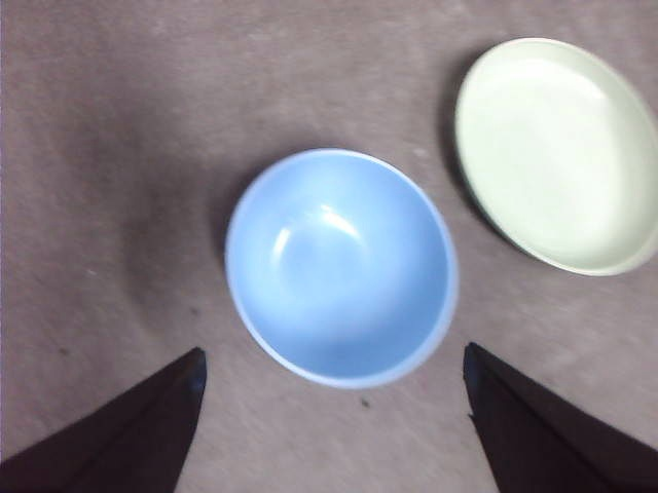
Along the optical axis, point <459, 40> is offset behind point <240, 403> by 0.118 m.
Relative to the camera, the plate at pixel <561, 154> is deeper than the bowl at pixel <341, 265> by 0.086 m.
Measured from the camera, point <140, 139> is 0.307 m away.
